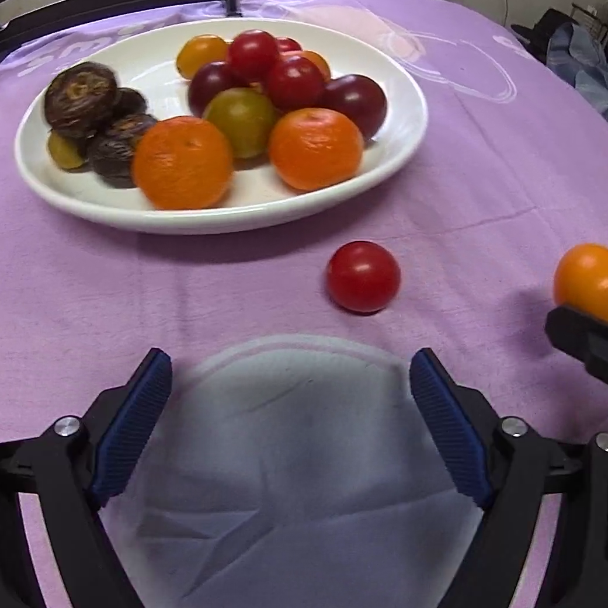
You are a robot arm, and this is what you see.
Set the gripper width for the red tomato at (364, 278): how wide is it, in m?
Approximately 0.029 m.
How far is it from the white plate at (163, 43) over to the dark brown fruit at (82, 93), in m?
I'd say 0.155 m.
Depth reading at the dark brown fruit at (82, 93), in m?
Looks like 0.139 m.
